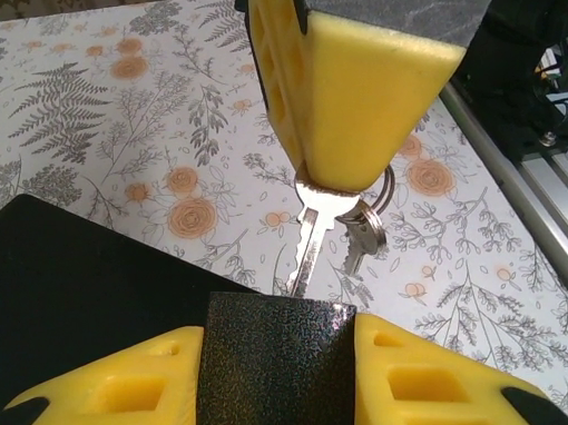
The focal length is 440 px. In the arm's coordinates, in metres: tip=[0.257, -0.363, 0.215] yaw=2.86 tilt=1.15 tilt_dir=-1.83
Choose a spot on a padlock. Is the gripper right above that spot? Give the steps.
Padlock: pixel (277, 364)
Going straight down, the gripper lands at: (272, 343)
Error right in the image ≈ 0.002 m
Error up in the image ≈ -0.007 m
Image right, in the arm's axes = (cos(yaw), sin(yaw)) = (cos(2.86), sin(2.86)) = (-0.961, 0.278)
Image up, in the arm's axes = (-sin(yaw), cos(yaw)) = (-0.278, -0.961)
Move = error right × image right + error up × image up = 0.002 × (-0.961, 0.278) + (-0.007) × (-0.278, -0.961) = (0.000, 0.007) m
Target = tip + move = (0.257, -0.363) + (0.000, 0.007) = (0.257, -0.356) m
Distance to move = √(0.000² + 0.007²) = 0.007 m
Lined up (within 0.02 m)? 0.007 < 0.02, so yes
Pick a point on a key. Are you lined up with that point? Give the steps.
Key: pixel (311, 235)
Going straight down, the gripper lands at: (272, 343)
Error right in the image ≈ 0.011 m
Error up in the image ≈ 0.021 m
Image right, in the arm's axes = (cos(yaw), sin(yaw)) = (cos(2.86), sin(2.86)) = (-0.961, 0.278)
Image up, in the arm's axes = (-sin(yaw), cos(yaw)) = (-0.278, -0.961)
Move = error right × image right + error up × image up = 0.011 × (-0.961, 0.278) + 0.021 × (-0.278, -0.961) = (-0.016, -0.017) m
Target = tip + move = (0.257, -0.363) + (-0.016, -0.017) = (0.241, -0.380) m
Distance to move = √((-0.016)² + (-0.017)²) = 0.023 m
Lined up (within 0.02 m)? 0.023 ≥ 0.02, so no
